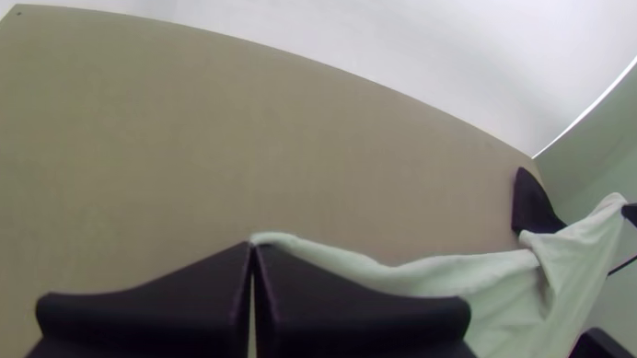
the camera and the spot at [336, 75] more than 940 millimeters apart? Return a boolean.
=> false
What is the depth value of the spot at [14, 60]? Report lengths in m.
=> Approximately 0.212 meters.
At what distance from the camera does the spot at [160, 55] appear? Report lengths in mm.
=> Around 319 millimeters.
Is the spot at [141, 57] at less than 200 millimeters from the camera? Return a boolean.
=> false
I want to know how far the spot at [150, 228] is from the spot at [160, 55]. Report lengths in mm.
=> I'd say 215 millimeters.
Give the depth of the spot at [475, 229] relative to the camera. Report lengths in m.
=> Looks like 0.453 meters.
